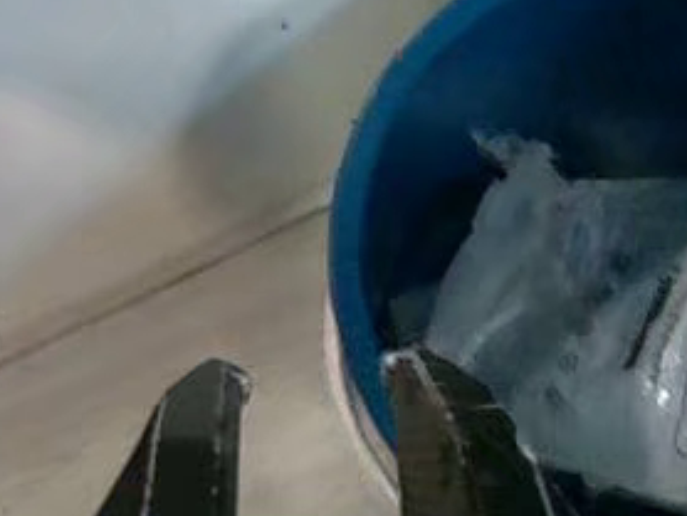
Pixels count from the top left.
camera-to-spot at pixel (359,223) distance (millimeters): 405
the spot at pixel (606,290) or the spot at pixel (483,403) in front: spot at pixel (483,403)
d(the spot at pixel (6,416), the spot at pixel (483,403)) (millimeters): 620
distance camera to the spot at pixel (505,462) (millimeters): 86
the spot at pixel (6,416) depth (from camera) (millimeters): 658
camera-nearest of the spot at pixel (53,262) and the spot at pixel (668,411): spot at pixel (668,411)
